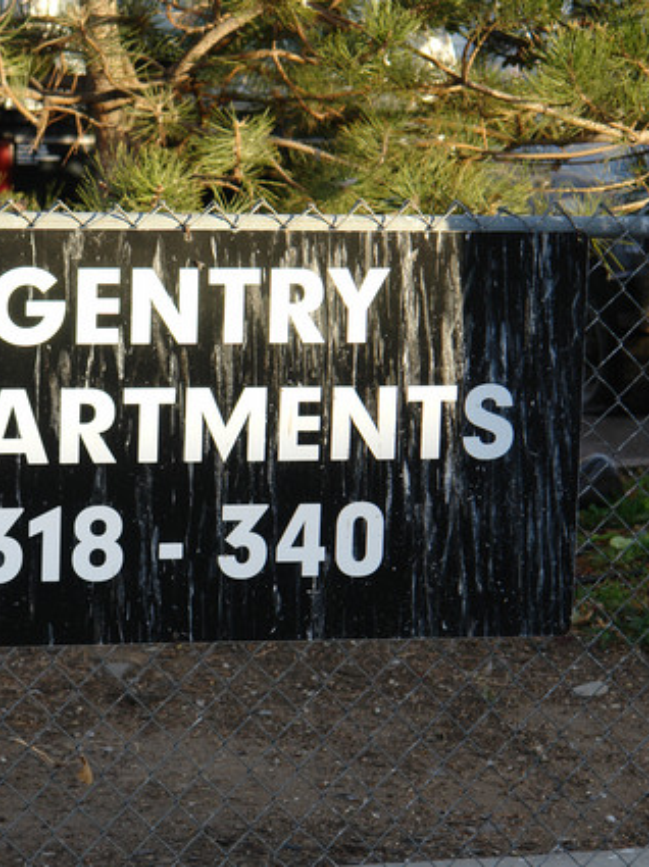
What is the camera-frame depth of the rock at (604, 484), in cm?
665.6
